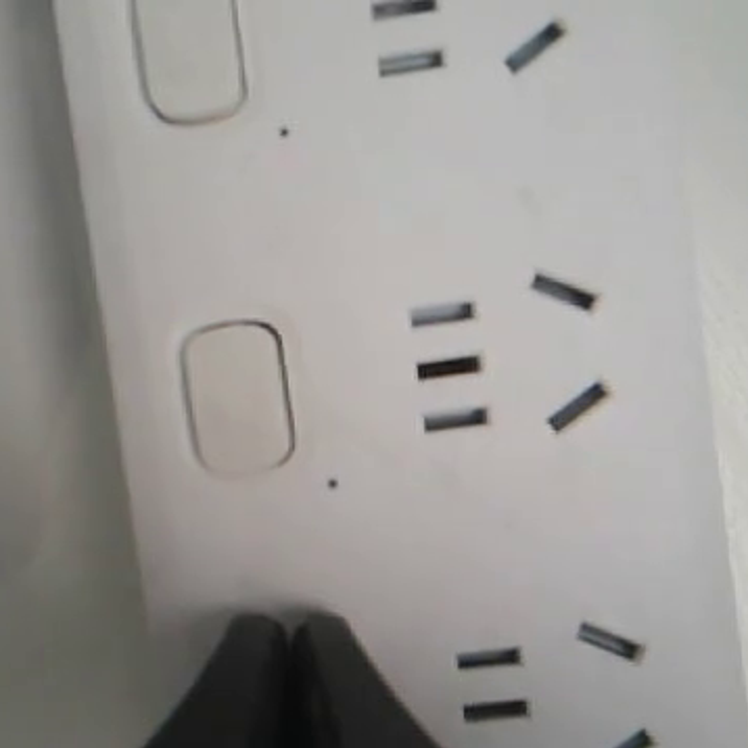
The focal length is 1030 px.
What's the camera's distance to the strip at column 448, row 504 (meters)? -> 0.122
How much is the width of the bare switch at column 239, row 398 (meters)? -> 0.012
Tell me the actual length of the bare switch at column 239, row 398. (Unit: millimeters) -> 18
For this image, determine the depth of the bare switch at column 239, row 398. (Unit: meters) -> 0.121
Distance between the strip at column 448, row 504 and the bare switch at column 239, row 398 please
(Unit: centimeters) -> 2.8
